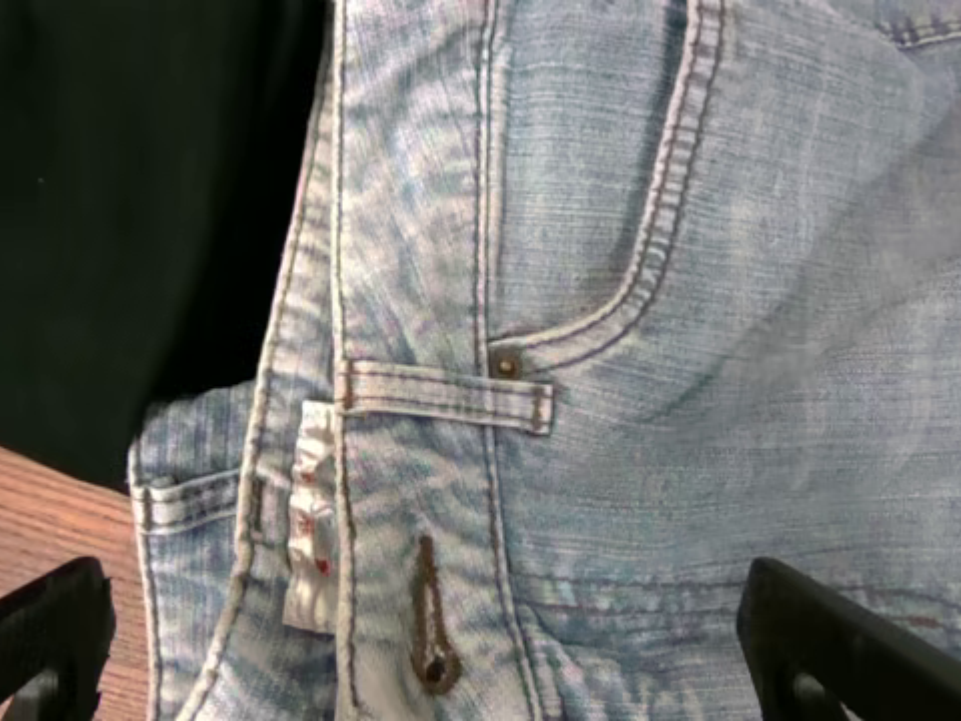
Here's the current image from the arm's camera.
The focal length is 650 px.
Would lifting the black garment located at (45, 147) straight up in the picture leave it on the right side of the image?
no

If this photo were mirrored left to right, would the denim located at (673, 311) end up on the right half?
no

